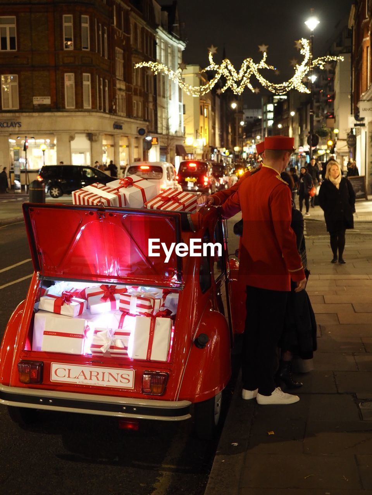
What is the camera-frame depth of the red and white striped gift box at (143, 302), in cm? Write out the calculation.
Opposite edges: (119, 301), (163, 304)
Real span across the view ≈ 30.5 cm
Apparent span = √((163 − 119)² + (304 − 301)²) = 44 px
Focal length ≈ 620 px
Depth = focal length × real span / apparent span = 620 × 30.5 / 44 = 429.8 cm
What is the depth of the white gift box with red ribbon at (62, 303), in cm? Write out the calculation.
Opposite edges: (39, 299), (86, 308)
Real span across the view ≈ 33.0 cm
Apparent span = √((86 − 39)² + (308 − 299)²) = 48 px
Depth = focal length × real span / apparent span = 620 × 33.0 / 48 = 426.2 cm
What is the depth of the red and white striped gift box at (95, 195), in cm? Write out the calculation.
Opposite edges: (71, 194), (124, 196)
Real span across the view ≈ 39.2 cm
Apparent span = √((124 − 71)² + (196 − 194)²) = 53 px
Depth = focal length × real span / apparent span = 620 × 39.2 / 53 = 458.6 cm
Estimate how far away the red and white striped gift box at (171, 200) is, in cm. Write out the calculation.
Opposite edges: (145, 203), (196, 207)
Real span across the view ≈ 37.3 cm
Apparent span = √((196 − 145)² + (207 − 203)²) = 51 px
Depth = focal length × real span / apparent span = 620 × 37.3 / 51 = 453.5 cm
